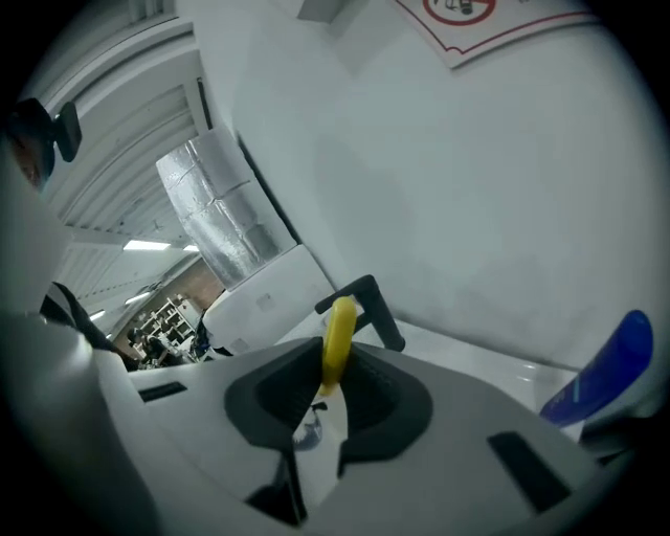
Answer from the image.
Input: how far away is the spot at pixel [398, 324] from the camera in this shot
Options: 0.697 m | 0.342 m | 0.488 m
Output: 0.342 m
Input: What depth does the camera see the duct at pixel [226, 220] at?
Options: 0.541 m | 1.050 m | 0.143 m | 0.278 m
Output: 0.541 m
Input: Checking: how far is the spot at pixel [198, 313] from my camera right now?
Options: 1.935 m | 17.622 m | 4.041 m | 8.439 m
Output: 4.041 m
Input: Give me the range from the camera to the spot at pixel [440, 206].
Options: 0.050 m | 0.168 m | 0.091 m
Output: 0.168 m
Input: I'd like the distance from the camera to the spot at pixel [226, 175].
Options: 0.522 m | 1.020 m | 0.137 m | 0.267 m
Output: 0.522 m
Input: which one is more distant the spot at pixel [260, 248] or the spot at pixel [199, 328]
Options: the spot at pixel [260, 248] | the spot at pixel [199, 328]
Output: the spot at pixel [199, 328]
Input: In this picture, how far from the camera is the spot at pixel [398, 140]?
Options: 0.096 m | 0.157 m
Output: 0.157 m
